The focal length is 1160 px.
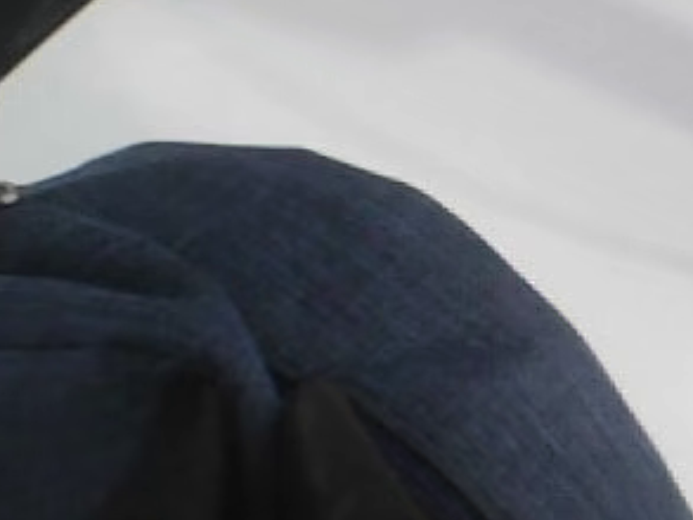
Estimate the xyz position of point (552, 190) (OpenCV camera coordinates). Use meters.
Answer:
(0.081, -0.028, 0.471)

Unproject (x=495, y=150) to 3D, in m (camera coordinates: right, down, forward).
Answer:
(0.060, -0.044, 0.474)

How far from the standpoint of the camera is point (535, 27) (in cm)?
51.5

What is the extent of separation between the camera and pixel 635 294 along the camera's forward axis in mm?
457

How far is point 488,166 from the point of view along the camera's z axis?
18.44 inches

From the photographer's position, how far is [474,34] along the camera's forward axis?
19.84 inches

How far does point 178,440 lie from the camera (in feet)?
0.33

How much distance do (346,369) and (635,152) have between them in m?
0.40

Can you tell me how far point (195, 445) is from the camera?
10.1 centimetres

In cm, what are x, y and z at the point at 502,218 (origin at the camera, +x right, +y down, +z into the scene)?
(6.0, -1.6, 45.9)

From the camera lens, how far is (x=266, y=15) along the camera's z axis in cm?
47.7

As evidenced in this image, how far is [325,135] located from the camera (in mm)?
456

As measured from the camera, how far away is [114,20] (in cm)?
45.6
